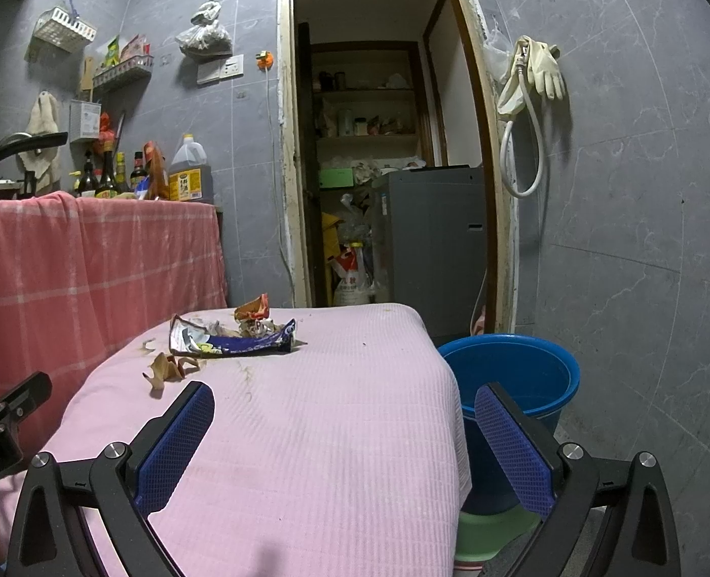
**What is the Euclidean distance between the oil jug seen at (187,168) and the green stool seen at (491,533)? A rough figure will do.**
47 inches.

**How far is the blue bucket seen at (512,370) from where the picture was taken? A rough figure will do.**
22 inches.

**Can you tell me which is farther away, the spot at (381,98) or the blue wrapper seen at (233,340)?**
The spot at (381,98).

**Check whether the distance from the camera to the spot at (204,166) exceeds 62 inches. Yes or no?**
No.

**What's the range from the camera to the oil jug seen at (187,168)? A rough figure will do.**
32 inches.

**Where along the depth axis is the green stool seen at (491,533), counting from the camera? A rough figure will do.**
16 inches.

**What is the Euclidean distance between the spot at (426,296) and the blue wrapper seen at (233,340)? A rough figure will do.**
44 inches.

